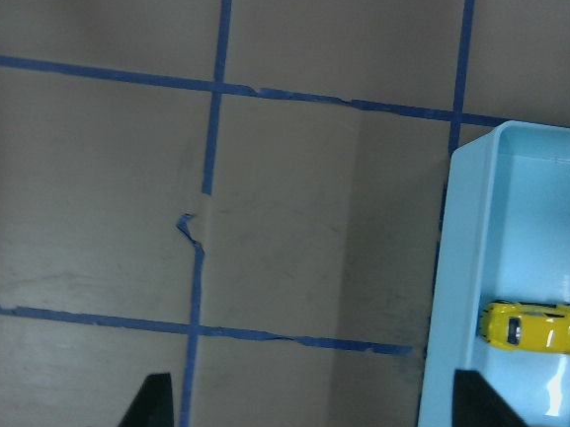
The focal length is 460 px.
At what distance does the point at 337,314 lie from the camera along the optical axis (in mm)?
461

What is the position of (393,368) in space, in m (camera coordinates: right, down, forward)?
(0.110, 0.158, 0.466)

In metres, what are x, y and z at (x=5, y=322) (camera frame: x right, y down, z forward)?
(-0.277, 0.109, 0.448)

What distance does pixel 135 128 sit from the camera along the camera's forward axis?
17.43 inches

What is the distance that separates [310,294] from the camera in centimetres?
45.8

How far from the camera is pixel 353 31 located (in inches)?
17.57

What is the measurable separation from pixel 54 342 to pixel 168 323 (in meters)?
0.11

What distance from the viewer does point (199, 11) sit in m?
0.44

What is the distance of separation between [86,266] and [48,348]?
0.09 metres

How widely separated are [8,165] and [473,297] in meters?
0.44

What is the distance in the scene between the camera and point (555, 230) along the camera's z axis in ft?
1.52

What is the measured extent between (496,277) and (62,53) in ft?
1.58

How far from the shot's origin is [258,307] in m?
0.46

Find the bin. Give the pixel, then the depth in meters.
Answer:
(442,306), 0.436 meters

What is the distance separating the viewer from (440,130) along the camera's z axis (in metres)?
0.46
